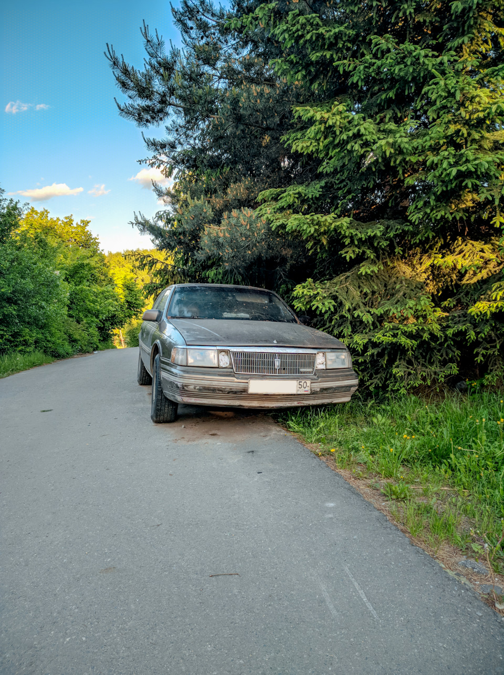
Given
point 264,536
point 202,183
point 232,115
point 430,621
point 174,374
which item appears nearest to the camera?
point 430,621

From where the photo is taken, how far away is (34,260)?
12367 mm

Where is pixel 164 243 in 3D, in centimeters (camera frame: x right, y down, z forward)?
(-204, -217, 976)

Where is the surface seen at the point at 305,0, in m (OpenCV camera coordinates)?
(0.71, -4.41, 5.52)

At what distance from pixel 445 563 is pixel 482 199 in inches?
141

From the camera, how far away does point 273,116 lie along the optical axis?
7.49 meters

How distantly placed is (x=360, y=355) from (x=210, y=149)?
6.06m

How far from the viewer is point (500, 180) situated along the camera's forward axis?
435cm

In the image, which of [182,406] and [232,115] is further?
[232,115]

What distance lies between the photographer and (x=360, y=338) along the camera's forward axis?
5.20 metres

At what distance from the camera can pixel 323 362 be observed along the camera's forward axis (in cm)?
451

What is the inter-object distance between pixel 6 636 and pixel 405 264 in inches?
211

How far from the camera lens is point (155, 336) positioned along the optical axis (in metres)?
5.30

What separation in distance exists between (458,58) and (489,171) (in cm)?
157

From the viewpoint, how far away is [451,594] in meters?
1.97

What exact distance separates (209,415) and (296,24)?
15.9 feet

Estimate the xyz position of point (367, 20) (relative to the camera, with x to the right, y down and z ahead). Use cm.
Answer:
(140, -382, 508)

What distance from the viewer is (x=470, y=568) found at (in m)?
2.19

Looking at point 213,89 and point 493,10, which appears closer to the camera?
point 493,10

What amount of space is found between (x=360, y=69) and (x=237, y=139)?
3.78m

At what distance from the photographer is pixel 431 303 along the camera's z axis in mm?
4992

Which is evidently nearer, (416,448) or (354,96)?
(416,448)

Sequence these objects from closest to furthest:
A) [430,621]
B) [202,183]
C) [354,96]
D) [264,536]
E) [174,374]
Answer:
[430,621] < [264,536] < [174,374] < [354,96] < [202,183]
